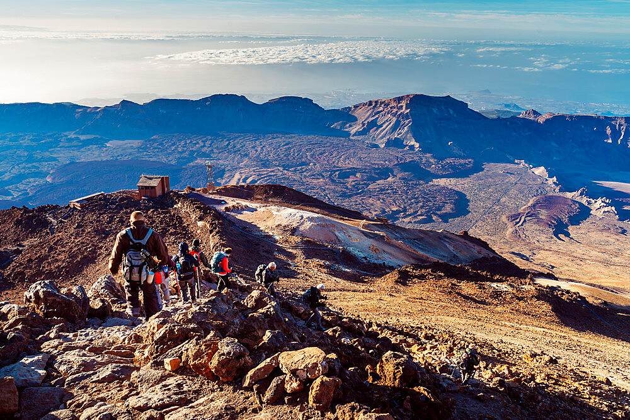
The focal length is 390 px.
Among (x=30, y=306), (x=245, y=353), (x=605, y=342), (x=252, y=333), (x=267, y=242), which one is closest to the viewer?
(x=245, y=353)

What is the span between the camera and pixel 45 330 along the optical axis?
609cm

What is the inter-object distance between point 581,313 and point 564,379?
11.5 m

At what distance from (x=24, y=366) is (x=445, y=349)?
24.5 feet

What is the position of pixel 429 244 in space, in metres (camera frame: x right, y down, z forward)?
(9.45, 2.80, 32.12)

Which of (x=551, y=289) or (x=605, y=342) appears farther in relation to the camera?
(x=551, y=289)

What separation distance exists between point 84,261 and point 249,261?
326 inches

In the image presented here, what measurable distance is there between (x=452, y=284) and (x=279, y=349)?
16140mm

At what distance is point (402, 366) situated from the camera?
500 cm

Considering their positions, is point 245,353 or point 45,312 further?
point 45,312

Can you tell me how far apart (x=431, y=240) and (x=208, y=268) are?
2631 cm

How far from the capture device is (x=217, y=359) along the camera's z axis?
456cm

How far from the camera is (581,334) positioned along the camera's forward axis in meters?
14.5

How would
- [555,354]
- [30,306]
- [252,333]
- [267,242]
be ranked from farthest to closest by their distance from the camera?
[267,242], [555,354], [30,306], [252,333]

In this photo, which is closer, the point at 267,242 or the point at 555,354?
the point at 555,354

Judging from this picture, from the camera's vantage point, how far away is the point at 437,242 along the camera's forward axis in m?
33.0

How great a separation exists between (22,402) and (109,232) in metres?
19.3

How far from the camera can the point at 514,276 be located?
22.8 metres

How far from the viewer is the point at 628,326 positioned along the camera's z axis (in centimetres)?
1722

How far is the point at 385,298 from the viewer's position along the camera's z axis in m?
15.8

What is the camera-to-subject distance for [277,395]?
4.31m

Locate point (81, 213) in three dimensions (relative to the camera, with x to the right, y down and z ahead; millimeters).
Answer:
(-14311, 193, 23953)

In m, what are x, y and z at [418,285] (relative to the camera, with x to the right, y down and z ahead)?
(4.97, 3.65, 18.84)
